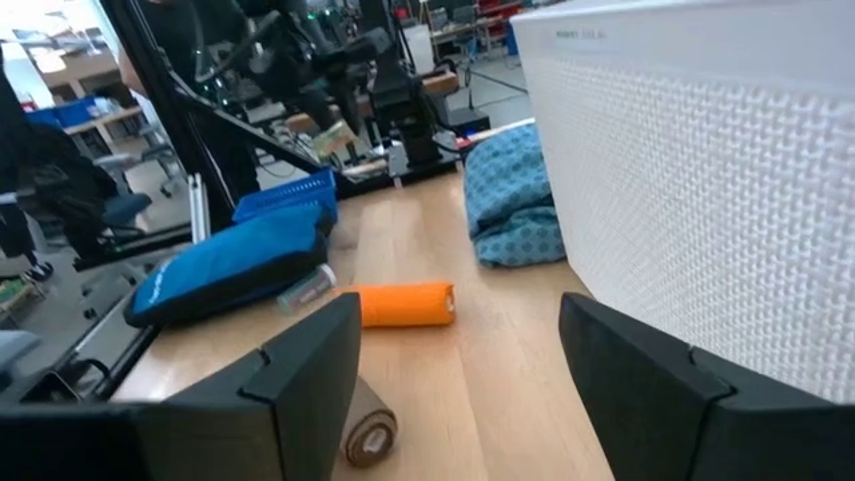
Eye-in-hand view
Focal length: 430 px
<question>If you cut the photo vertically between the blue pouch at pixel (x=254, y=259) and the orange roll at pixel (x=417, y=305), would the orange roll at pixel (x=417, y=305) be on the left-hand piece?</question>
<answer>No</answer>
<question>A cursor meant for the orange roll at pixel (x=417, y=305) was placed on the blue pouch by mistake. Which direction, as seen in this photo, corrects it: left or right?</question>
<answer>Right</answer>
<question>Which wording, closer to or farther from, turns 'the blue pouch is ___ the lens than the brown textured roll at pixel (x=369, y=433)' into an incorrect statement?</question>
<answer>Closer to</answer>
<question>If a flash went off at the camera, which object would its light reach last, the brown textured roll at pixel (x=369, y=433) or the blue pouch?</question>
<answer>The blue pouch</answer>
